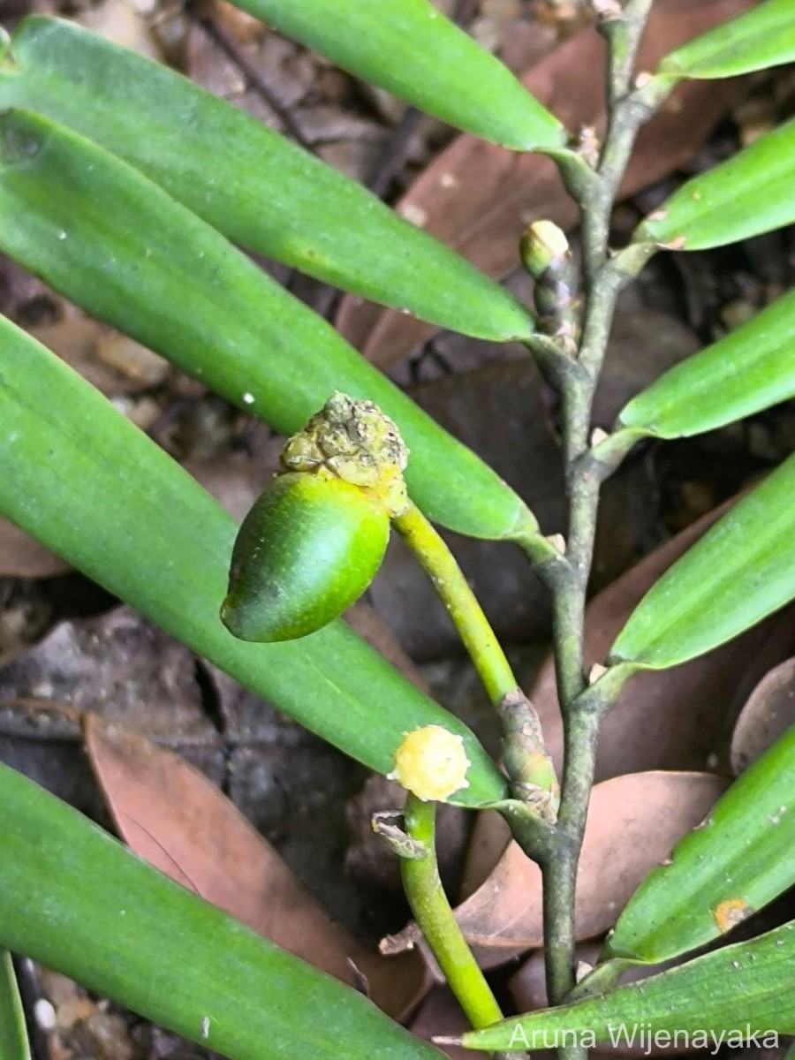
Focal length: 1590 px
I want to know how far the plant stem @ <488, 667> is from the camera. (in cm)
Answer:
Approx. 17.0 cm
what is distance of the dried brown leaf @ <227, 858> to the camera
(in cm)
Answer:
Approx. 20.0 cm
Compare the depth of the green fruit and the point at <117, 246>; which is closer to the camera?
Answer:
The green fruit
